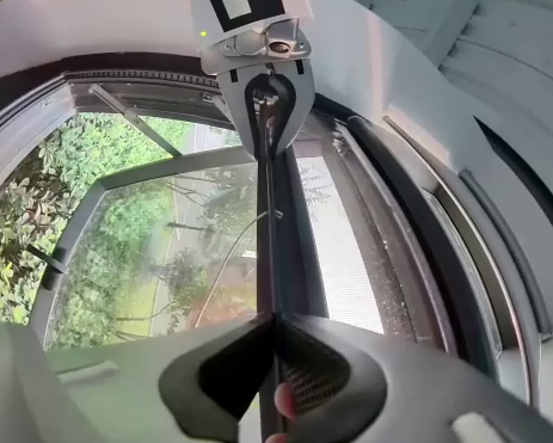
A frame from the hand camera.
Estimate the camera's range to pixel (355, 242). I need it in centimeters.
31.9 centimeters

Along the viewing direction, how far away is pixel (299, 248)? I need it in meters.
0.140 meters

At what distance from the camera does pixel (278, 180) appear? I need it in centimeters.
17.6 centimeters

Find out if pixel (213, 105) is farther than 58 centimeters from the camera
no

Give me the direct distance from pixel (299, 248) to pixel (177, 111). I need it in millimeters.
471 millimeters

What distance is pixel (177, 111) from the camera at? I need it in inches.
15.2 inches

